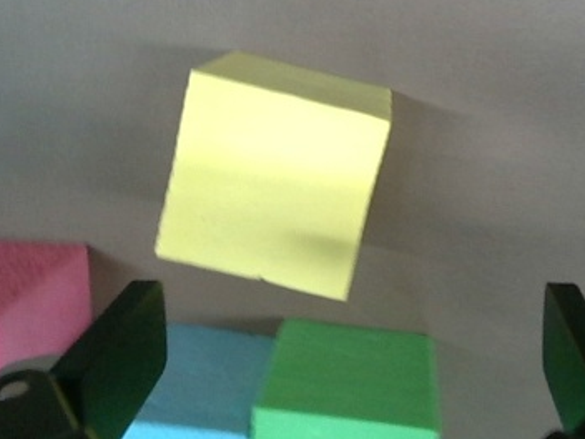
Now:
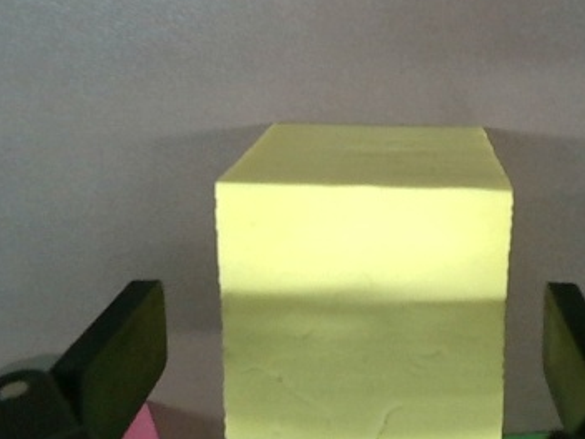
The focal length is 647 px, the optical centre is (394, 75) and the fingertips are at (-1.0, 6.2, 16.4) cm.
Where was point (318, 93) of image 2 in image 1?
[274, 36]
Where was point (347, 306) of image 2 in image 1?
[262, 178]
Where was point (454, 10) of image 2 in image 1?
out of view
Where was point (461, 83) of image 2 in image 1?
[381, 54]
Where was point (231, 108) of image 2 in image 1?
[207, 32]
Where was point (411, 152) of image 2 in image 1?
[332, 88]
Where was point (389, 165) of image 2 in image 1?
[314, 91]
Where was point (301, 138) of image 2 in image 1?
[255, 63]
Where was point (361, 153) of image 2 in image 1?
[296, 81]
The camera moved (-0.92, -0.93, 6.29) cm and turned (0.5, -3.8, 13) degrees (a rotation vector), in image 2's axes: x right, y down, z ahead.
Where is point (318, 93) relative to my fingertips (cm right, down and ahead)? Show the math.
Match in image 1: (274, 36)
Lens distortion: small
Corrected for the turn = (274, 36) rotated by (-0.5, 3.8, -13) degrees = (313, 65)
Shift in y = 65 − 93 = -28 px
Pixels from centre = 65 − 75 = -10 px
Depth = (focal length × move down − pixels from centre × move ahead) / shift = (647 × (-0.93) − (-10) × 6.29) / (-28) = (-601.71 − (-62.9)) / (-28) = -538.81 / (-28) = 19.2 cm
Right of the camera = (x − centre x) × depth / focal length = (318 − 394) × 19.2 / 647 = -2.3 cm
Down from the camera = (y − centre y) × depth / focal length = (93 − 75) × 19.2 / 647 = 0.5 cm
From the fingertips = (right, down, depth) − fingertips = (-2.3, 0.5, 19.2) − (-1.0, 6.2, 16.4) = (-1.3, -5.7, 2.8) cm
Would closing now pinch that exact spot? no
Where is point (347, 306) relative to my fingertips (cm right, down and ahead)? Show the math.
Match in image 1: (262, 178)
Lens distortion: small
Corrected for the turn = (262, 178) rotated by (-0.5, 3.8, -13) degrees = (332, 205)
Shift in y = 205 − 306 = -101 px
Pixels from centre = 205 − 75 = 130 px
Depth = (focal length × move down − pixels from centre × move ahead) / shift = (647 × (-0.93) − 130 × 6.29) / (-101) = (-601.71 − 817.7) / (-101) = -1419.41 / (-101) = 14.1 cm
Right of the camera = (x − centre x) × depth / focal length = (347 − 394) × 14.1 / 647 = -1.0 cm
Down from the camera = (y − centre y) × depth / focal length = (306 − 75) × 14.1 / 647 = 5.0 cm
From the fingertips = (right, down, depth) − fingertips = (-1.0, 5.0, 14.1) − (-1.0, 6.2, 16.4) = (0.0, -1.2, -2.3) cm
Would closing now pinch that exact spot? maybe
